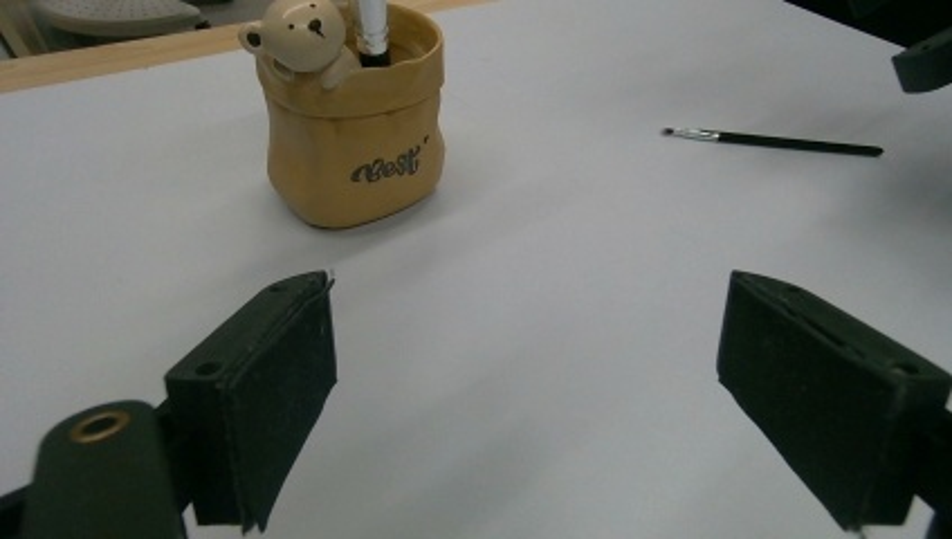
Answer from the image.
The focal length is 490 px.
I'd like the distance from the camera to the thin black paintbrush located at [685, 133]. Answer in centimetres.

Roughly 31.8 centimetres from the viewpoint.

